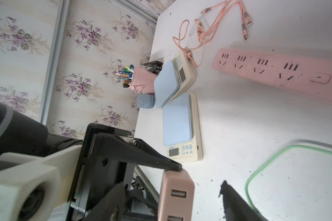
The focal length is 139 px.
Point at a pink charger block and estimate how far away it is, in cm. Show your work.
Position in the image: (175, 204)
Edges: (158, 200), (192, 204)
Apparent size = √((192 − 158)² + (204 − 200)²) = 34 px
Physical size ≈ 2.7 cm
Depth = focal length × physical size / apparent size = 139 × 2.7 / 34 = 11.0 cm
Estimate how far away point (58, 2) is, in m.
0.56
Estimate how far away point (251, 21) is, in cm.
29.2
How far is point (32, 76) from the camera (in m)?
0.55
